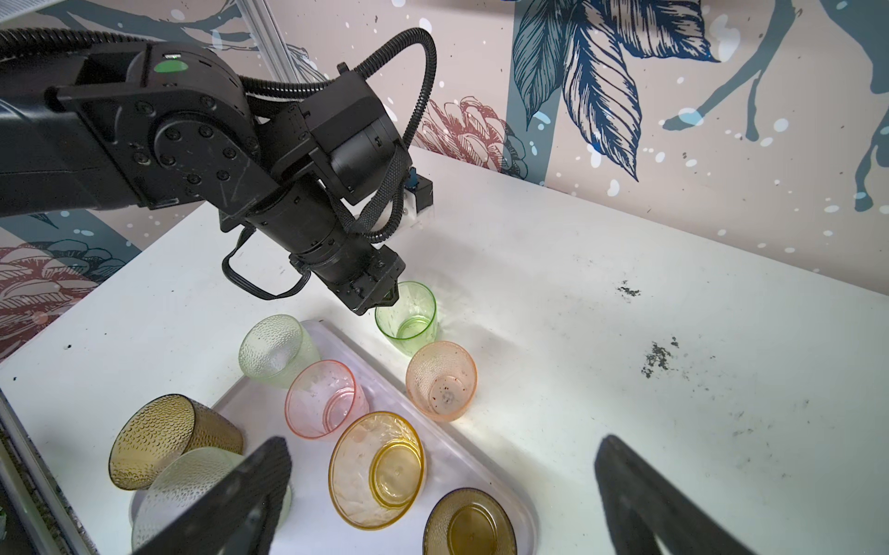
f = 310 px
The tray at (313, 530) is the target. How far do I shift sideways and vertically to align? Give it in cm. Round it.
13 cm left, then 28 cm down

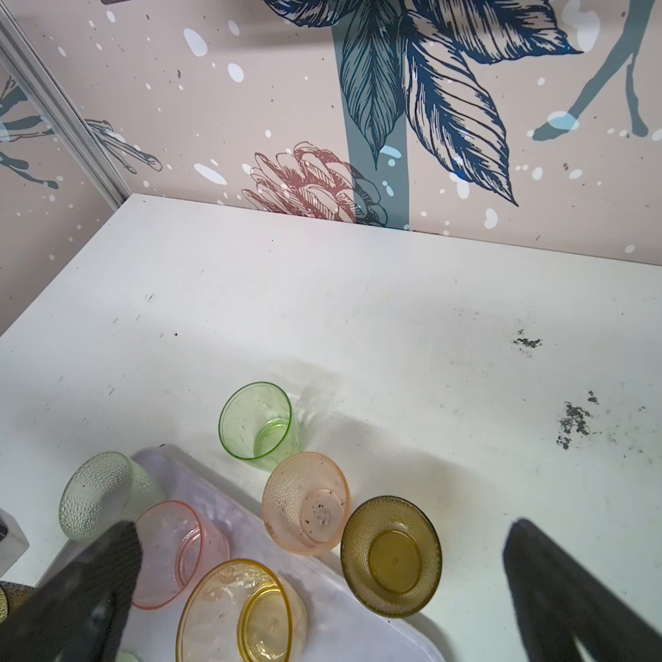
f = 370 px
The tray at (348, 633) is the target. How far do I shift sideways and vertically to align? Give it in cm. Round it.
2 cm right, then 27 cm down

